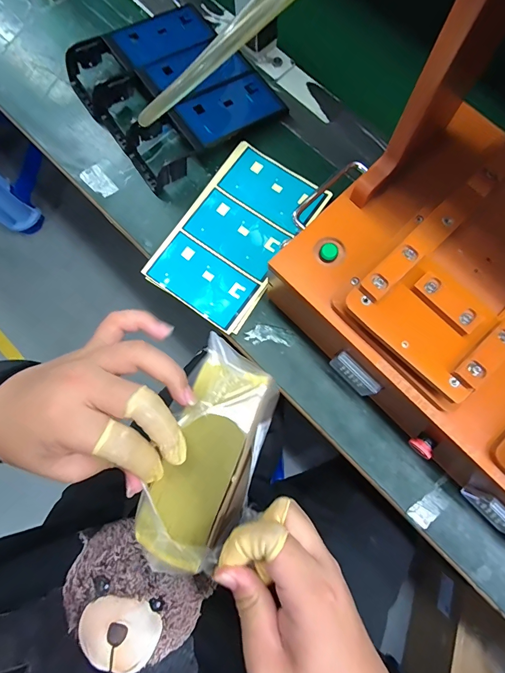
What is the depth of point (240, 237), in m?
0.466
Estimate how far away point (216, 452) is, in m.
0.237
